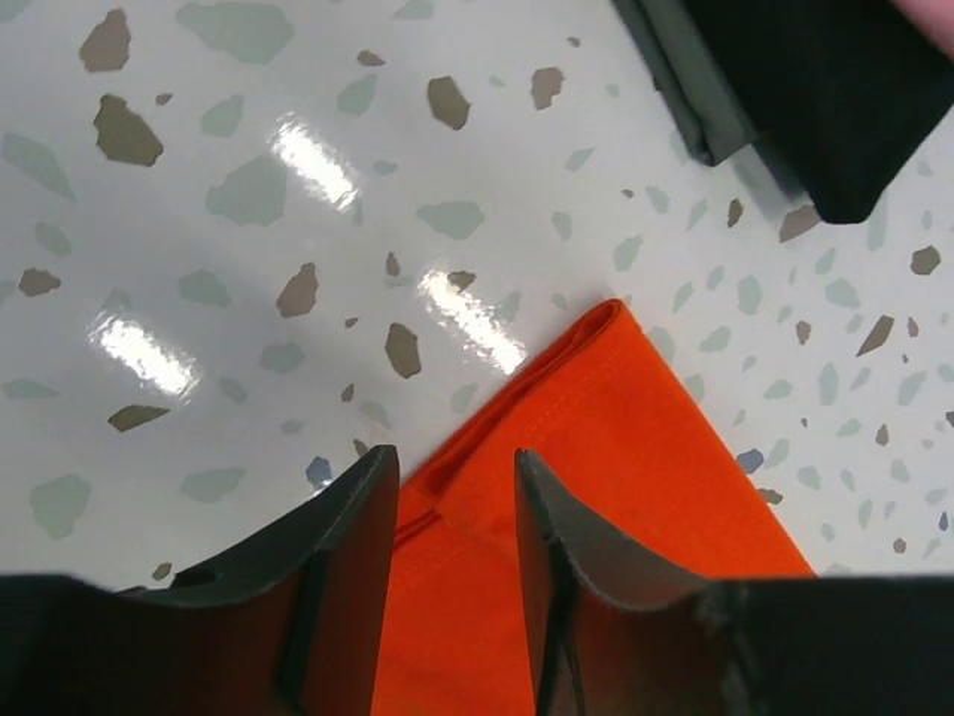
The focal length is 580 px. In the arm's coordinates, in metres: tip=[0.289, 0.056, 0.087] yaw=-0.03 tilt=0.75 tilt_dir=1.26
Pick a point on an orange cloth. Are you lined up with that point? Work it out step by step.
Orange cloth: at (598, 403)
Spot straight below the gripper: (410, 402)
Offset right in the picture ≈ 0.072 m
Offset up in the picture ≈ -0.002 m
Picture right, in the arm's axes = (cos(yaw), sin(yaw)) = (cos(-0.03), sin(-0.03)) = (1.000, -0.030)
Picture up, in the arm's axes = (-sin(yaw), cos(yaw)) = (0.030, 1.000)
Move = offset right * picture right + offset up * picture up = 0.072 * (1.000, -0.030) + (-0.002) * (0.030, 1.000) = (0.072, -0.004) m
New position = tip + move = (0.289, 0.056) + (0.072, -0.004) = (0.361, 0.052) m
Length of the move = sqrt(0.072^2 + (-0.004)^2) = 0.072 m
Lined up (within 0.02 m)? 0.072 >= 0.02, so no
